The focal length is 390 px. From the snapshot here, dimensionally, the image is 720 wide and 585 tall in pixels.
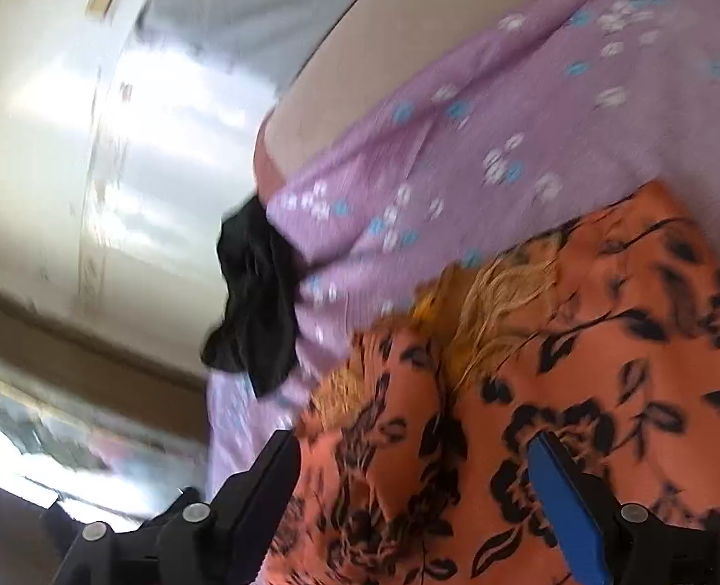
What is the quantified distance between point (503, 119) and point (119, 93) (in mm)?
802

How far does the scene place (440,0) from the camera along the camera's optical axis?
1.169 feet

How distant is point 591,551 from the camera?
5.6 centimetres

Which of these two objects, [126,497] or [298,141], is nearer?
[298,141]

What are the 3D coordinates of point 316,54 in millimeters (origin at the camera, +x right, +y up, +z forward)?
(-76, 361, 504)

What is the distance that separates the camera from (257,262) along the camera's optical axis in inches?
27.86

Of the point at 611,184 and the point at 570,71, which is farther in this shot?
the point at 570,71

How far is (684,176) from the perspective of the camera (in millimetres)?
160

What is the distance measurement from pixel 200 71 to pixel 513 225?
0.70m

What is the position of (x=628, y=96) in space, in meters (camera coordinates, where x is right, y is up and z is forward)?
(0.197, 0.160, 0.215)

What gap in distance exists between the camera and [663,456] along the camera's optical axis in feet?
0.36

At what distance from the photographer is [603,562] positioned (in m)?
0.05

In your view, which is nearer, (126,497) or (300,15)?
(300,15)

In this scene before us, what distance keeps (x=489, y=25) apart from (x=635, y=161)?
0.26m

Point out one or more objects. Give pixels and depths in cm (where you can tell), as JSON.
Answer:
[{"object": "purple flowered bedsheet", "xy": [622, 97], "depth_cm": 21.9}, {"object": "pale wall", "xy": [27, 141]}]

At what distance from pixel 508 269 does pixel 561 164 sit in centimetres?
10.1

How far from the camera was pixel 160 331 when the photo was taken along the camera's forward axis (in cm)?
122.9

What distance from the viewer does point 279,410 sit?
0.52m
